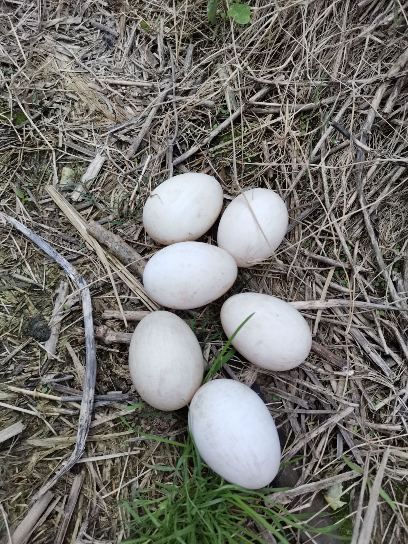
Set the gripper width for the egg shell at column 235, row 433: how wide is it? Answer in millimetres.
43

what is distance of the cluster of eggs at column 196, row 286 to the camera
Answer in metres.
0.235

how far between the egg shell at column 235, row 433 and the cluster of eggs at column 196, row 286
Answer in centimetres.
8.4

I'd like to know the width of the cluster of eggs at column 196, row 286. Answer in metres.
0.097

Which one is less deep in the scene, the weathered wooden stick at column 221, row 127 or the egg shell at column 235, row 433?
egg shell

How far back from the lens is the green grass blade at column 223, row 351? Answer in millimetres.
230

